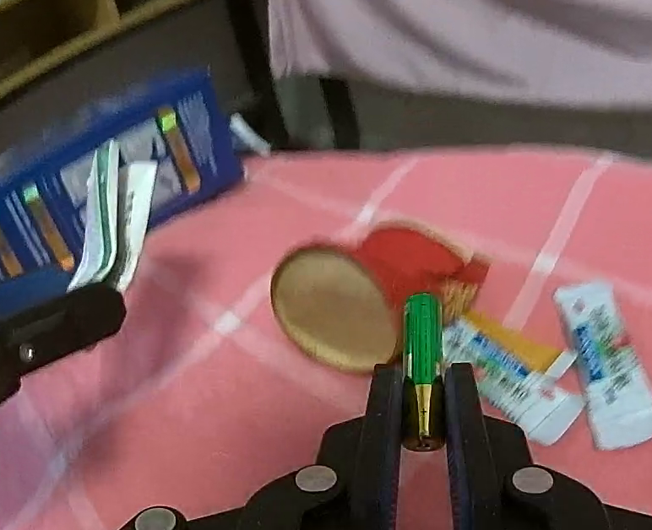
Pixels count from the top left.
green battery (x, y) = (422, 357)
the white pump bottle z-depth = no white pump bottle in view
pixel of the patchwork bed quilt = not in view
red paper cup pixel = (370, 298)
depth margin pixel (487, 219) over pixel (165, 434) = 6.4 centimetres
